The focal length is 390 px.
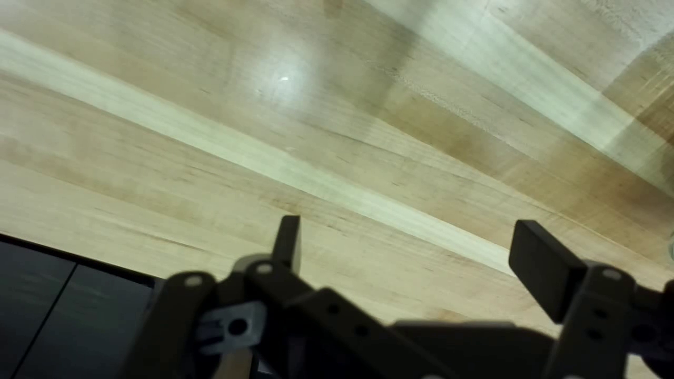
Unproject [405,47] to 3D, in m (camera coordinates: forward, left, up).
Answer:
(0.201, -0.035, 0.074)

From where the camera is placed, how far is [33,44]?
0.667 ft

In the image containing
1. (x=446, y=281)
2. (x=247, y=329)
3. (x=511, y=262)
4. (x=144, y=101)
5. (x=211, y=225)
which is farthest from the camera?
(x=446, y=281)

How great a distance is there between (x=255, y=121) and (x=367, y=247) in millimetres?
148

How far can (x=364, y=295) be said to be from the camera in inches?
15.04

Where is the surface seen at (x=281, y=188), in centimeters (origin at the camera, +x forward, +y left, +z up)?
(28.0, 4.1, 0.0)

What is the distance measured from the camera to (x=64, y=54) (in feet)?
0.681

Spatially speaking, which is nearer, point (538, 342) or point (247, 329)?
point (538, 342)

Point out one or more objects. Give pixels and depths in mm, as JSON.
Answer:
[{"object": "bare wooden table", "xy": [184, 173], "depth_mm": 271}]

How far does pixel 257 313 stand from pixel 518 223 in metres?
0.109

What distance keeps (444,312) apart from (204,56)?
337 millimetres

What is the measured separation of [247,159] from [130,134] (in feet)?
0.241

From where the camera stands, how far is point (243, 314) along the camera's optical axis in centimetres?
11.0

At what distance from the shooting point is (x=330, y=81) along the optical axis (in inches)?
8.52

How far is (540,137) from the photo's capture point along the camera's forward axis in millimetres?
242

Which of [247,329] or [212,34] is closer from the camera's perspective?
[247,329]

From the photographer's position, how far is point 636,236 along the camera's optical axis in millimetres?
312

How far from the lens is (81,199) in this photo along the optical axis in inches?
11.49
